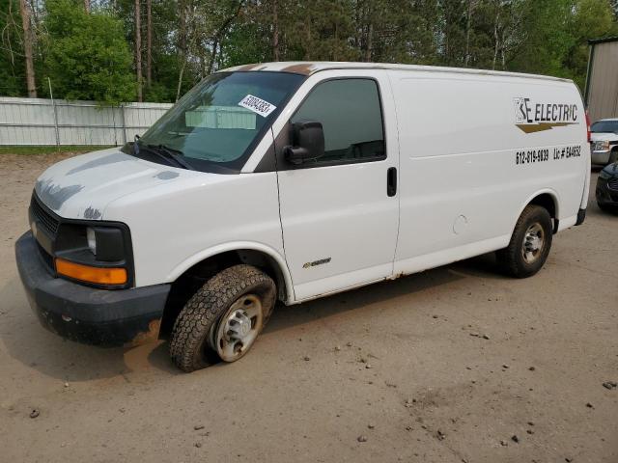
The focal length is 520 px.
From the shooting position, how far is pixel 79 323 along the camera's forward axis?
3.11m

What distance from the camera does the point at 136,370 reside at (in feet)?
12.3

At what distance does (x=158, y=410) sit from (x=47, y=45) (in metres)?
20.7

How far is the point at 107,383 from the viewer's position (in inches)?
141

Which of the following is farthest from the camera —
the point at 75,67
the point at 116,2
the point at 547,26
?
the point at 547,26

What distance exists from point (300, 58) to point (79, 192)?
101ft

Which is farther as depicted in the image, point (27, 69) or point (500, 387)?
point (27, 69)

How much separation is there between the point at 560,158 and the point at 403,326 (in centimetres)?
284

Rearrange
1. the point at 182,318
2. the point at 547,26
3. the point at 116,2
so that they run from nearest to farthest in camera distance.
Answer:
the point at 182,318 < the point at 116,2 < the point at 547,26

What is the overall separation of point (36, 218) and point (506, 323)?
13.2ft

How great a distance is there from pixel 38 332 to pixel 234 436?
7.05 feet

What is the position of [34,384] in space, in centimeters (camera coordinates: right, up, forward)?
(-187, -104, 353)

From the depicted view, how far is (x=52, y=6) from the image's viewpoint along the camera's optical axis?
19.5 meters

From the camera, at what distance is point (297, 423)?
3.19 m

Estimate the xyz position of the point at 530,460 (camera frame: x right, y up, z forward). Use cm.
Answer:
(125, -129, 293)

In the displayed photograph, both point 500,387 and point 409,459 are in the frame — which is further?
point 500,387

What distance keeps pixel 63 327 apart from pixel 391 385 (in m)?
2.18

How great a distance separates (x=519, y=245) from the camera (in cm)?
563

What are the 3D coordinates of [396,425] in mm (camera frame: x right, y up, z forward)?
(536, -1193, 3189)

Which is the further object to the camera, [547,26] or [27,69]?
[547,26]

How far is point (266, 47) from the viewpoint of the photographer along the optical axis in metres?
32.2

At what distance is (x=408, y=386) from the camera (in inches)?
143

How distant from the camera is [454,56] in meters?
42.9
